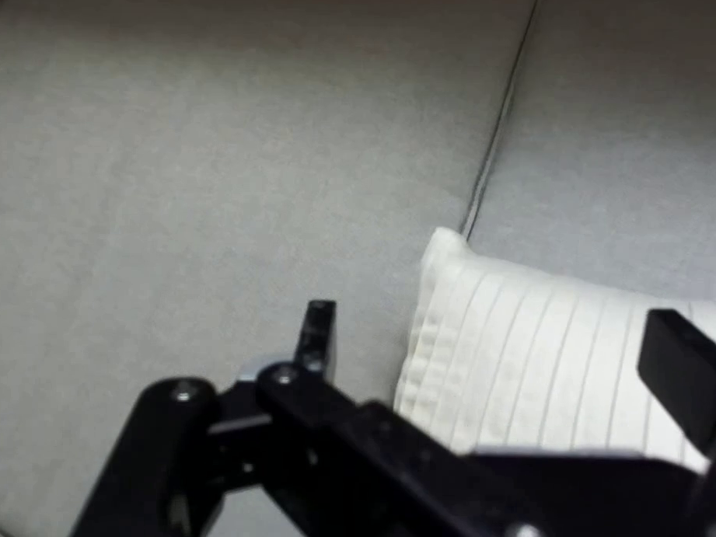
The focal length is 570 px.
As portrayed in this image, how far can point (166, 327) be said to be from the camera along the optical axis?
496 mm

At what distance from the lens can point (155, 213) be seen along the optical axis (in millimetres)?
519

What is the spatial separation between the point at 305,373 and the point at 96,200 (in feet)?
1.618

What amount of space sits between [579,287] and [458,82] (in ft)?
0.791

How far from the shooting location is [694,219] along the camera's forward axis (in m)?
0.376

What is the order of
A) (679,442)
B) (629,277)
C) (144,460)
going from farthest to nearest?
(629,277), (679,442), (144,460)

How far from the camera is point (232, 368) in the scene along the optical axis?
469 millimetres

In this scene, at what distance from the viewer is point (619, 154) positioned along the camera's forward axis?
40.0cm

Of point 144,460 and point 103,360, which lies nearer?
point 144,460

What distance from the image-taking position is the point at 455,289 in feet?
0.939

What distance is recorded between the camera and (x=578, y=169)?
1.336 ft

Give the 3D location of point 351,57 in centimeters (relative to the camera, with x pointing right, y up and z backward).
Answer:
(-0.6, 17.8, -48.4)

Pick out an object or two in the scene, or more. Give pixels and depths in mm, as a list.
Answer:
- striped pillow (546, 357): 264 mm

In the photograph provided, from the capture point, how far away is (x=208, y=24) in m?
0.536

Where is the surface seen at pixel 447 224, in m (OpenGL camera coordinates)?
(0.068, 0.034, -0.433)

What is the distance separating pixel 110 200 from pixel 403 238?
0.285m

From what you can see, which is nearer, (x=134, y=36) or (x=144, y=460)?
(x=144, y=460)

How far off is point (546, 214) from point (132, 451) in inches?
14.43
